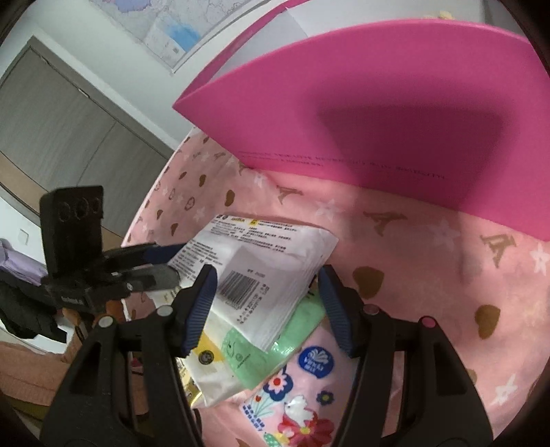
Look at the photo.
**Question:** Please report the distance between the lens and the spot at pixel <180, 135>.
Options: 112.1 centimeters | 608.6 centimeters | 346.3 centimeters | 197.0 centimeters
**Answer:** 112.1 centimeters

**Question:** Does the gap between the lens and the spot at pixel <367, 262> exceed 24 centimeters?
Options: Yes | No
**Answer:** No

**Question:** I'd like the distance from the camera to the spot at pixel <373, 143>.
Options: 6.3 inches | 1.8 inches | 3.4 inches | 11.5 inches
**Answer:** 3.4 inches

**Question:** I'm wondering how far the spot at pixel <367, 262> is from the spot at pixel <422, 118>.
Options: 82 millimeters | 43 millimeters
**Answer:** 82 millimeters

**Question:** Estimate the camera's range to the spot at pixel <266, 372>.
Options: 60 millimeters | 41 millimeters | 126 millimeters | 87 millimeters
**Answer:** 87 millimeters

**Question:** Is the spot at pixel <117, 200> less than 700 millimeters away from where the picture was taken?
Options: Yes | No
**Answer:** No

